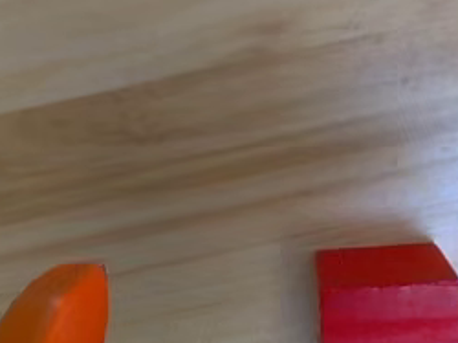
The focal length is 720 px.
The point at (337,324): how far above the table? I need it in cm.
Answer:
around 4.1cm
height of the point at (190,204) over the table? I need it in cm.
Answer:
around 0.0cm
